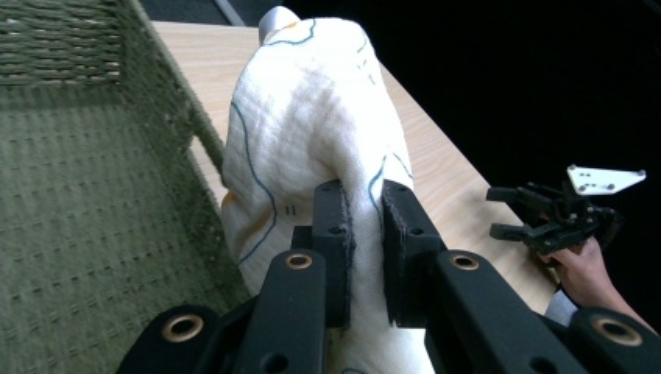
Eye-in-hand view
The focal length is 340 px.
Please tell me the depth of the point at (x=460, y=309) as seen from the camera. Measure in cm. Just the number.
5.7
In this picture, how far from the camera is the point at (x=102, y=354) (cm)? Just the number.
21.8
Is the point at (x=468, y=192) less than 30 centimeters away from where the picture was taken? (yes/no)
No.
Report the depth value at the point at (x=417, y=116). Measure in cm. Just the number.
63.6
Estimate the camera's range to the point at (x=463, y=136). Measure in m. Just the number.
0.779
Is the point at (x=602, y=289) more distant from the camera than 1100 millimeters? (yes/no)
No.
